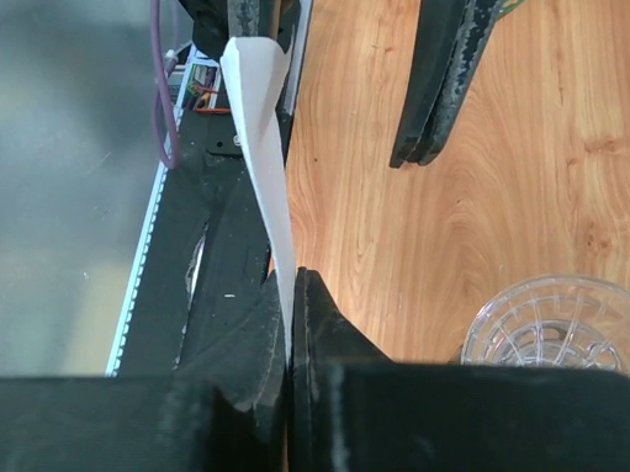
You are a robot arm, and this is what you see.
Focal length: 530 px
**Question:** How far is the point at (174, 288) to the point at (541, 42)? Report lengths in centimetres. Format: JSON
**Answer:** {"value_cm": 42.2}

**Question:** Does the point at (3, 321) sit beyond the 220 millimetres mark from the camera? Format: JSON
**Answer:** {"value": true}

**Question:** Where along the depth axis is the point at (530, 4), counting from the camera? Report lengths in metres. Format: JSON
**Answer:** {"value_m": 0.532}

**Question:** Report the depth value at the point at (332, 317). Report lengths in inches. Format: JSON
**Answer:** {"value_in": 4.2}

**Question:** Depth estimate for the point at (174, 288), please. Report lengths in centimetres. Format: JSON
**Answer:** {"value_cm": 47.9}

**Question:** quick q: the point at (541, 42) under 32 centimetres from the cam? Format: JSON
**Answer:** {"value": false}

